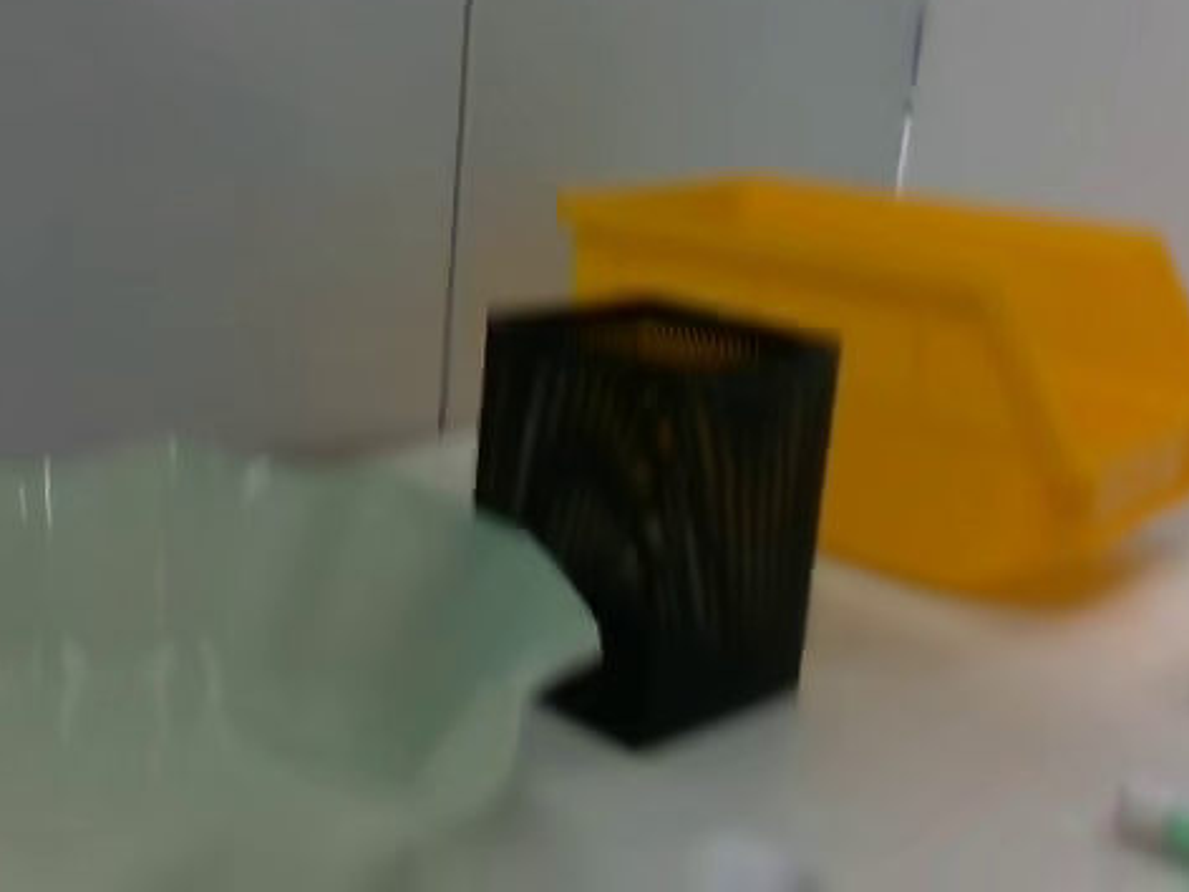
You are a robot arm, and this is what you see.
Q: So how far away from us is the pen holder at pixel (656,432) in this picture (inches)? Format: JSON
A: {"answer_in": 15.2}
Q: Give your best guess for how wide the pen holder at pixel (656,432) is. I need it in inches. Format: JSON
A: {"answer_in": 3.7}
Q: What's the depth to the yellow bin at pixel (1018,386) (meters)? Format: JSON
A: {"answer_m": 0.482}
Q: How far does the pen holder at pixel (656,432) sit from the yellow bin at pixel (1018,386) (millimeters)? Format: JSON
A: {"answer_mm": 161}
